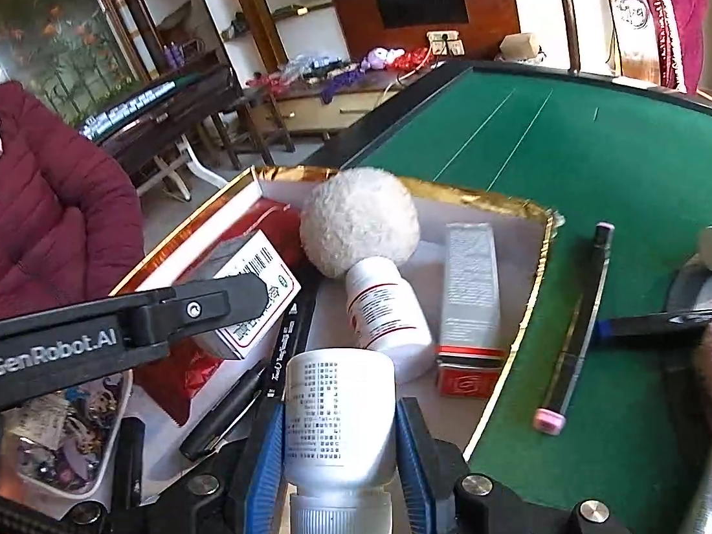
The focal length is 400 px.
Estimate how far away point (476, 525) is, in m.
0.07
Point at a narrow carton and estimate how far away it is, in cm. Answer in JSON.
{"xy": [470, 298], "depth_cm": 17.4}
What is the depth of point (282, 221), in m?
0.27
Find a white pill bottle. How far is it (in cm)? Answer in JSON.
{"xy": [339, 422], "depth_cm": 10.2}
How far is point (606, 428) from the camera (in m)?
0.14
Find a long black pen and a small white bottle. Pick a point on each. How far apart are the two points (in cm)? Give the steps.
Long black pen: pixel (577, 324), depth ≈ 16.8 cm
Small white bottle: pixel (386, 311), depth ≈ 17.4 cm
Gap across the image ≈ 9.5 cm
Depth gap = 17.4 - 16.8 = 0.6 cm
Distance = sqrt(gap across the image^2 + depth gap^2) = sqrt(9.5^2 + 0.6^2) = 9.5 cm
